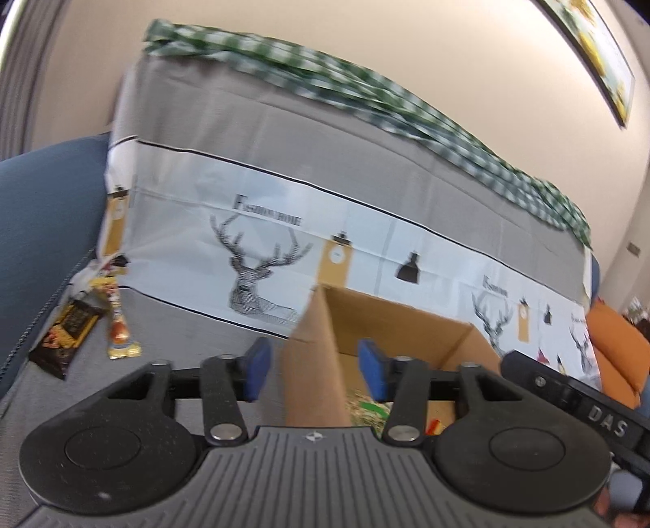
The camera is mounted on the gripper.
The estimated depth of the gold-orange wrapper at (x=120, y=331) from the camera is 29.5 cm.
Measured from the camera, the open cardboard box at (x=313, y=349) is 29.9 cm away.
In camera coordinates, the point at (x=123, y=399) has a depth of 6.5 cm.
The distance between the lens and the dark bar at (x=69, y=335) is 25.8 cm.
